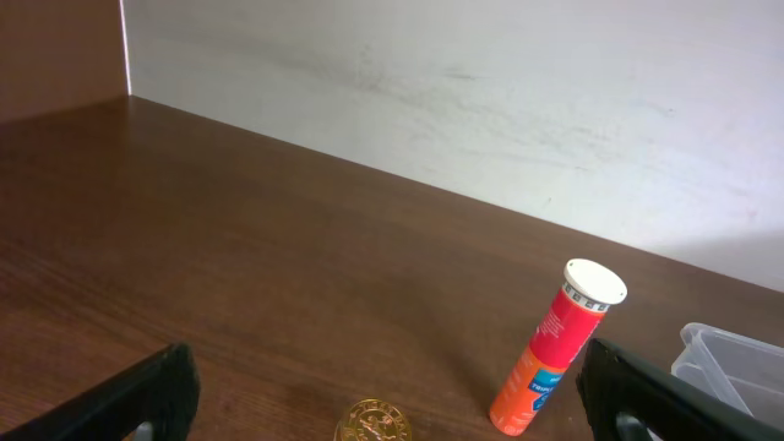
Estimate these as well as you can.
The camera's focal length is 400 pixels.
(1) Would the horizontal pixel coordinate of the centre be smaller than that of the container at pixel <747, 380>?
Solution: Yes
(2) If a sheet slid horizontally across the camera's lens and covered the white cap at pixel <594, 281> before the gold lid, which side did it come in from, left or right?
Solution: Right
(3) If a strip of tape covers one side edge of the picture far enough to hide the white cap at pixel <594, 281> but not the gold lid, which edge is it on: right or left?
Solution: Right
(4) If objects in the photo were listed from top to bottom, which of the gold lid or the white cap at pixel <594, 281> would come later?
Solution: The gold lid
